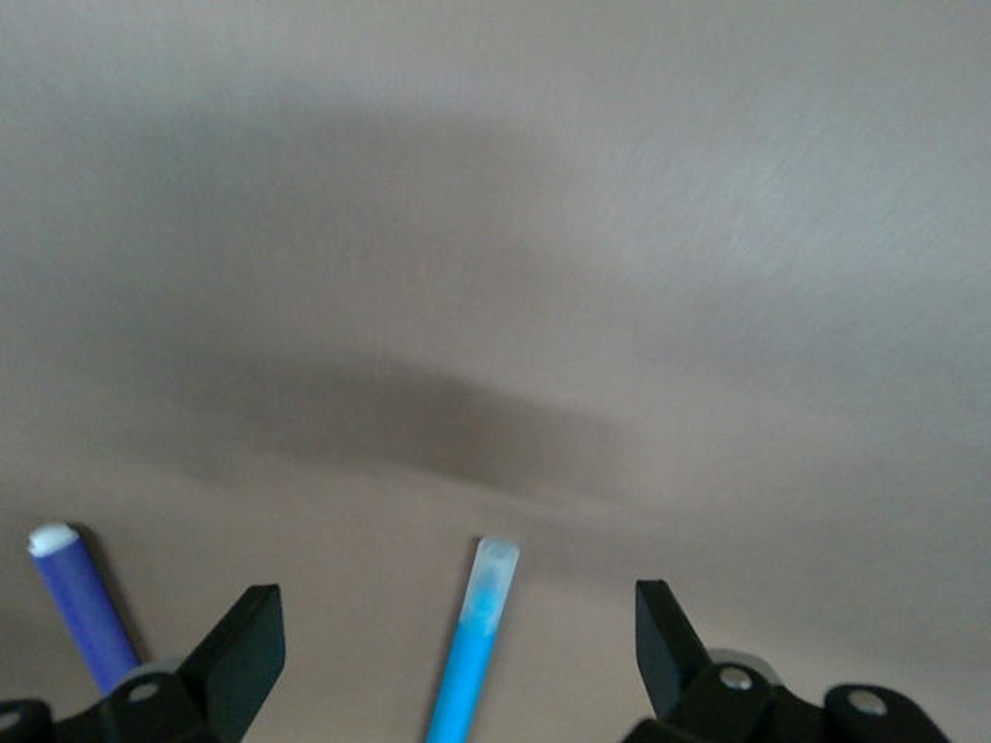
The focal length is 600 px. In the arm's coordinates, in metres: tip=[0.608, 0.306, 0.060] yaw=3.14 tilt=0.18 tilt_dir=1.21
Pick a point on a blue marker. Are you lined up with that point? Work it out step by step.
Blue marker: at (497, 556)
Going straight down, the gripper lands at: (477, 491)
Gap right in the image ≈ 0.007 m
Gap up in the image ≈ -0.024 m
Image right, in the arm's axes = (cos(yaw), sin(yaw)) = (cos(3.14), sin(3.14)) = (-1.000, 0.002)
Image up, in the arm's axes = (-sin(yaw), cos(yaw)) = (-0.002, -1.000)
Move = gap right * image right + gap up * image up = 0.007 * (-1.000, 0.002) + (-0.024) * (-0.002, -1.000) = (-0.007, 0.024) m
Goal = tip + move = (0.608, 0.306) + (-0.007, 0.024) = (0.601, 0.330) m
Length of the move = sqrt((-0.007)^2 + 0.024^2) = 0.025 m
Lined up (within 0.02 m)? 0.025 >= 0.02, so no
